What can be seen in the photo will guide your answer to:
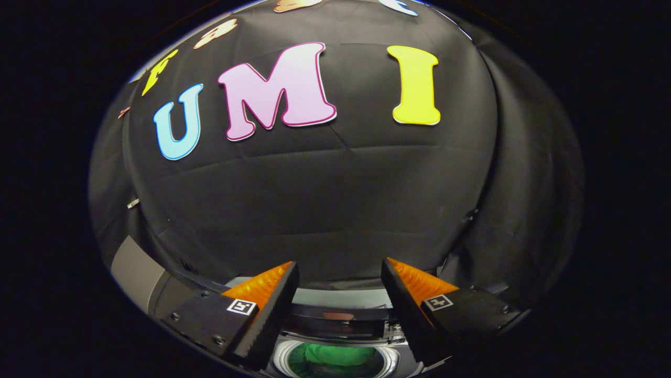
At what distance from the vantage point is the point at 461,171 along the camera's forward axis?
0.497 meters

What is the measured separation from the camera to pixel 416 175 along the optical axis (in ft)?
1.654

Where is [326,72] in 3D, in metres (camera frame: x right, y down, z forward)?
(-0.035, -0.372, 0.333)

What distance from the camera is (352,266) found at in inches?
29.88

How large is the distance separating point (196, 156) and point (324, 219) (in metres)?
0.541

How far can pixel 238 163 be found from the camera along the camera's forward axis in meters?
0.466

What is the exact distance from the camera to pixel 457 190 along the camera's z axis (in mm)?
538

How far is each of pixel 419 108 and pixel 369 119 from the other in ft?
0.515

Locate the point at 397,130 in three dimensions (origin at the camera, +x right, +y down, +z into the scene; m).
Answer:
(0.161, -0.212, 0.429)

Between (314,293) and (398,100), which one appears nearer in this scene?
(398,100)

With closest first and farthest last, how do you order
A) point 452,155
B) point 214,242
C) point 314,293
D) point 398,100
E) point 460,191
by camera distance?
point 398,100 → point 452,155 → point 460,191 → point 214,242 → point 314,293

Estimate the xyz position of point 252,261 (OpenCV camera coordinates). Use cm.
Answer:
(-44.5, 38.0, 73.6)

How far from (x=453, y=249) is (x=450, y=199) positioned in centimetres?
43.4

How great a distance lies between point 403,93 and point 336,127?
225mm

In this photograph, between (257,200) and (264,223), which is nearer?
(257,200)

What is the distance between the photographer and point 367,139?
1.455 ft

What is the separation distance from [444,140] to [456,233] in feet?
1.722

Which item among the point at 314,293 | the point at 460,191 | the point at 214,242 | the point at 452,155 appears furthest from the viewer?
the point at 314,293

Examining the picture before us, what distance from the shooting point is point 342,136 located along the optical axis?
43.7cm

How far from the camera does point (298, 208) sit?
561mm

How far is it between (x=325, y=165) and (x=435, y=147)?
1.131 feet

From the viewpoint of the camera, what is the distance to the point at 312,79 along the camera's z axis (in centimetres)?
34.4

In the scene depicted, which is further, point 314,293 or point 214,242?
point 314,293
